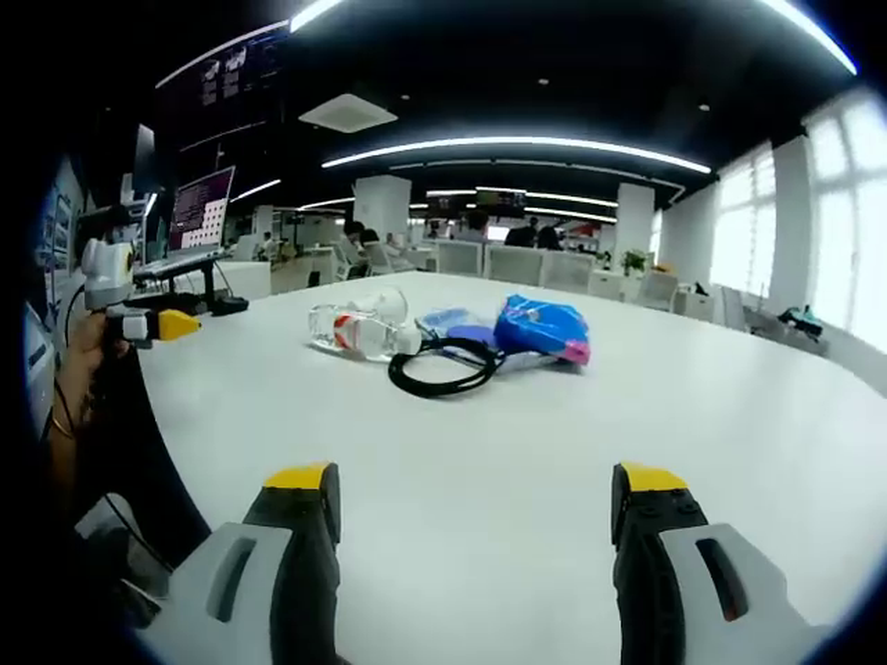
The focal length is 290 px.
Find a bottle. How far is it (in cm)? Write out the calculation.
Position in the image: (340, 329)
Edges: (359, 354), (368, 313)
Size in pixels = sqrt((368 - 359)^2 + (354 - 313)^2) = 42 px
True size ≈ 5.4 cm
Depth = focal length * true size / size in pixels = 290 * 5.4 / 42 = 37.3 cm
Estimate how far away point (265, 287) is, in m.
1.813
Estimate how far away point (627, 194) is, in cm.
482.4
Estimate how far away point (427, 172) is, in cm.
545.4
